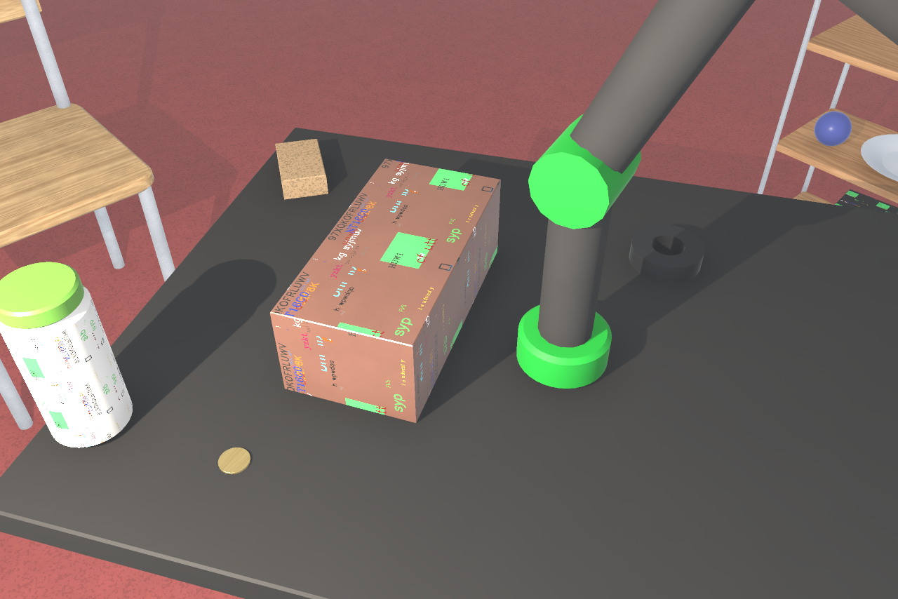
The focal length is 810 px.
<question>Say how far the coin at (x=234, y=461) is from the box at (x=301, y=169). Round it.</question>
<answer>Roughly 37 centimetres.</answer>
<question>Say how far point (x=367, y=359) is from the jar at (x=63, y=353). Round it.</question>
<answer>Roughly 21 centimetres.</answer>
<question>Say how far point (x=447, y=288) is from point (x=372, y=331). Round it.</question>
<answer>Roughly 8 centimetres.</answer>
